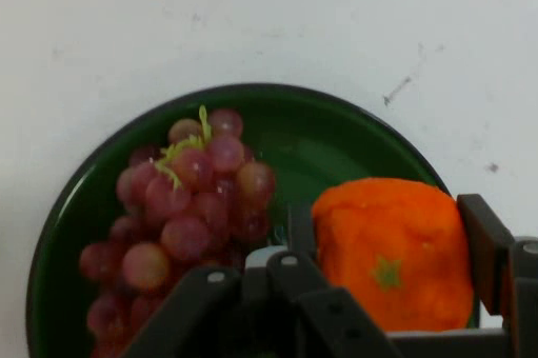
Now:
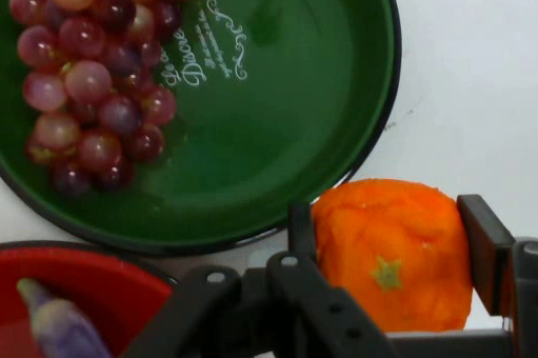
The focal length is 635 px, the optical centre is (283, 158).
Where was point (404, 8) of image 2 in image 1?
hidden
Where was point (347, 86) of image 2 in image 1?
hidden
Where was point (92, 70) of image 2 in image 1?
hidden
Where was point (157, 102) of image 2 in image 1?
out of view
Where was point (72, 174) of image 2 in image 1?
out of view
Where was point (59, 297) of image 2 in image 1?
out of view
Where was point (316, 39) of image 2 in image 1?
hidden
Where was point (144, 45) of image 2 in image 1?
hidden
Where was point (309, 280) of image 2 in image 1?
on the gripper
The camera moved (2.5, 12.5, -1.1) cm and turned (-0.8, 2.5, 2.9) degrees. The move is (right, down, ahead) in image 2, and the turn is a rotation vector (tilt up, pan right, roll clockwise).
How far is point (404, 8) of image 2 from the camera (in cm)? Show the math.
Same point in image 1: hidden, so can't triangulate
Depth by eye ≈ 36.8 cm
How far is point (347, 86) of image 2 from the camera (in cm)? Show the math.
Same point in image 1: hidden, so can't triangulate
Depth by eye ≈ 34.4 cm
